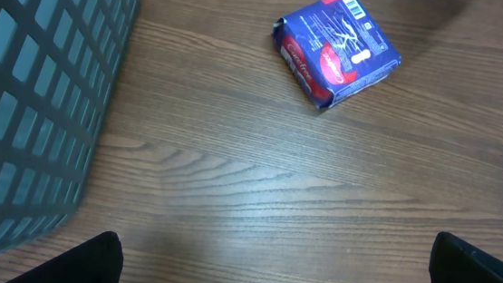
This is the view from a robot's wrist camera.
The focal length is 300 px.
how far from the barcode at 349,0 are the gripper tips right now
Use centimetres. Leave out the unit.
37.9

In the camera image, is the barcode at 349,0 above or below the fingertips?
above

